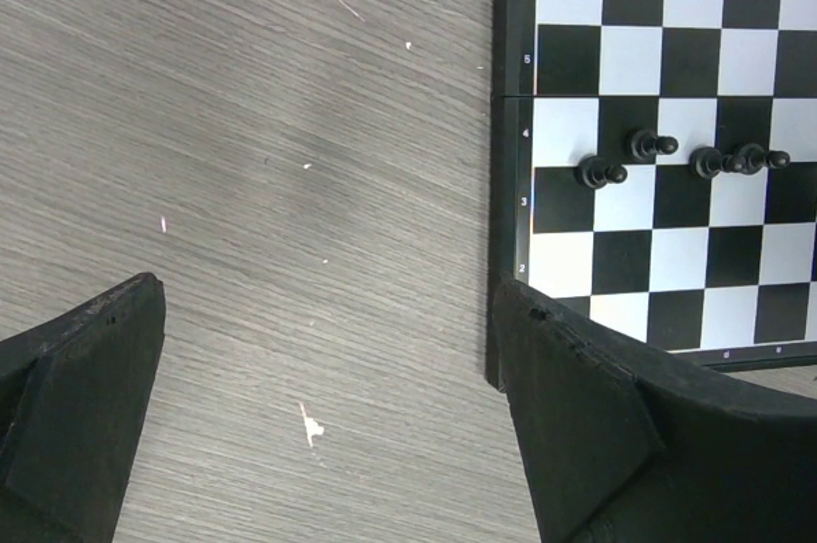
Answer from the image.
Q1. the board @ 732,43 less than 100 mm from the end effector fingertips
A1. No.

Q2. In which direction and by how much should the end effector translate sideways to align with the black pawn @ 597,173?
A2. 122 mm to the right, roughly.

Q3. What forward distance along the gripper's axis separates the fingertips from the black pawn @ 597,173?
A3. Around 108 mm forward.

